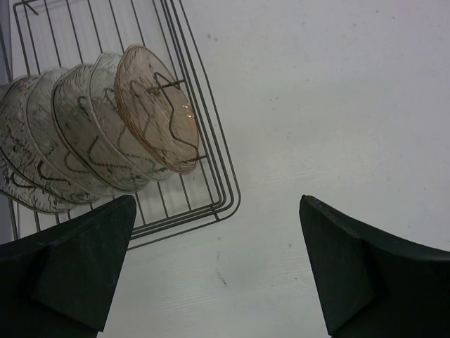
Is it true that advancing the gripper 5.3 centimeters would make its fingertips overshoot the plate located at (x=43, y=129)? (Y/N)
N
From the plate located at (x=43, y=129), which vertical direction in the image leads to the rack located at (x=61, y=33)? Say up or down.
up
Must the plate located at (x=43, y=129) go left or right to be in the horizontal centre of the picture?
right
do the fingertips overshoot the rack located at (x=61, y=33) when the gripper goes 60 centimeters forward? (Y/N)
Y
On which side of the rack located at (x=61, y=33) do the gripper's jaws appear in the photo, left or right?
right
